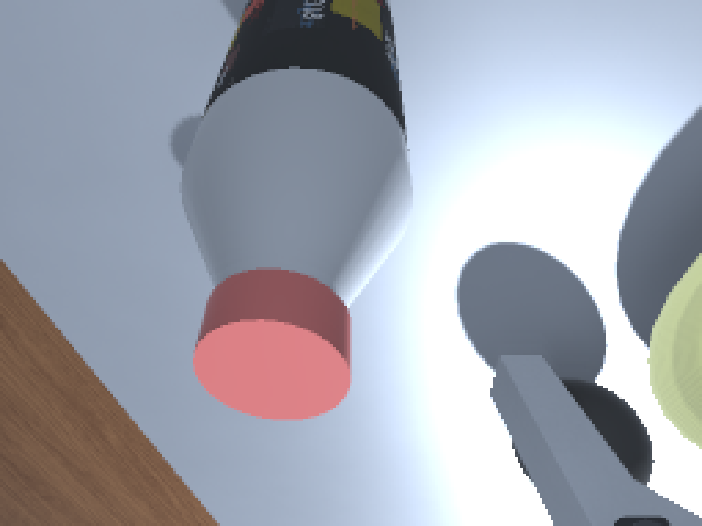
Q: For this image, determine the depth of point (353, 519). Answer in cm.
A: Estimated at 53.0 centimeters.
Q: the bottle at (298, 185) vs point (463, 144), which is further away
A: I'd go with point (463, 144).
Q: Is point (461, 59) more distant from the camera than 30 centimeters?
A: no
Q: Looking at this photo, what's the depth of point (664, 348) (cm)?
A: 34.3 centimeters.
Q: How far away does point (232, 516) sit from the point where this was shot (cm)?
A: It's 54.3 centimeters away.
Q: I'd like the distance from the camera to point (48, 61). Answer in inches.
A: About 10.0 inches.
